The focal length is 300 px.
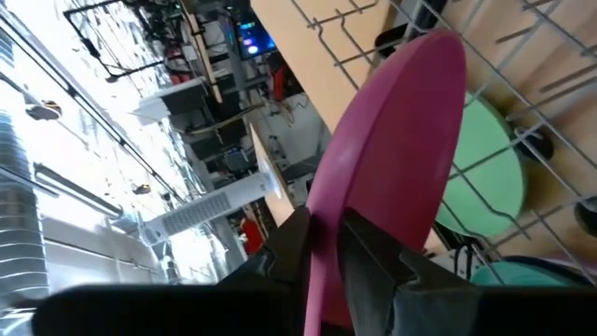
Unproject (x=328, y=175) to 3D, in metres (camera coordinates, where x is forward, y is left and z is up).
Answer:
(0.102, -0.011, -0.003)

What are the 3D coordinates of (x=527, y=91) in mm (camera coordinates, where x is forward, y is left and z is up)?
(337, -260, 85)

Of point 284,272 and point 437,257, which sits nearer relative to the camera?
point 284,272

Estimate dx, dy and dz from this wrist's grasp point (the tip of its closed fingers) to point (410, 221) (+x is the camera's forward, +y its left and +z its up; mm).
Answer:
(102, -69, -20)

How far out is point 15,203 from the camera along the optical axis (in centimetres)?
237.9

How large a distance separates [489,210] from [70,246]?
395.4cm

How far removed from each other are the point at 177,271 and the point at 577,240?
16.685ft

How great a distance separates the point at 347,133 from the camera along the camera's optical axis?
0.338 feet

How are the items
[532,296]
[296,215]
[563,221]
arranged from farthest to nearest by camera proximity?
[563,221] > [296,215] > [532,296]

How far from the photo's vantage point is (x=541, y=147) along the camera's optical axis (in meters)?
0.34

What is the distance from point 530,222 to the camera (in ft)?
1.32

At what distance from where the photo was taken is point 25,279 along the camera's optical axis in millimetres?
2141

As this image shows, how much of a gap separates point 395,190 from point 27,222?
3.12 m

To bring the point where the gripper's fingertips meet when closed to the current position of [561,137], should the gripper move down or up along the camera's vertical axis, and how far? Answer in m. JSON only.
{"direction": "up", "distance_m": 0.047}

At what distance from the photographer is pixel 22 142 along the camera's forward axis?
2734mm

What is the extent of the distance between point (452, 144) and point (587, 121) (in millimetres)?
202

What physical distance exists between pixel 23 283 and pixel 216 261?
2.85m

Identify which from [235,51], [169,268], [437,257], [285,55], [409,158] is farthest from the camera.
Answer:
[169,268]

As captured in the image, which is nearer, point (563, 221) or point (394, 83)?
point (394, 83)

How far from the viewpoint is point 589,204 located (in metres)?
0.30

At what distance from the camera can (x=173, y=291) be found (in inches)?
1.34

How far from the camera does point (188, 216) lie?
1.88 meters

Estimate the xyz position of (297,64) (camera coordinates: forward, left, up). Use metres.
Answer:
(0.998, 0.000, 0.335)

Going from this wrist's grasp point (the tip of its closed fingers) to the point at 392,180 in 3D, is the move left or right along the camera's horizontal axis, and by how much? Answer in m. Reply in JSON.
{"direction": "right", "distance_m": 0.050}

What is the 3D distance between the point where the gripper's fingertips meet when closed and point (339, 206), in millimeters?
15

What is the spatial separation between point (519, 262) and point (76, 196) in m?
4.14
